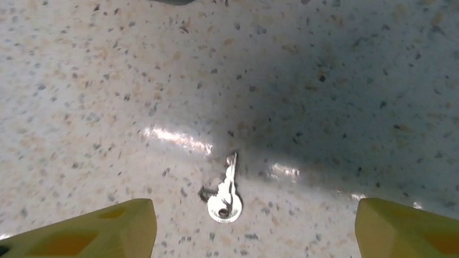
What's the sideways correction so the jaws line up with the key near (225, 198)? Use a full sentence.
With respect to the gripper tips, the lateral displacement of the key near (225, 198) is 1.2 cm left.

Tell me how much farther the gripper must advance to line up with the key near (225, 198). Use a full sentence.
For the fingertips to be even with the key near (225, 198), the arm must advance 2.7 cm.

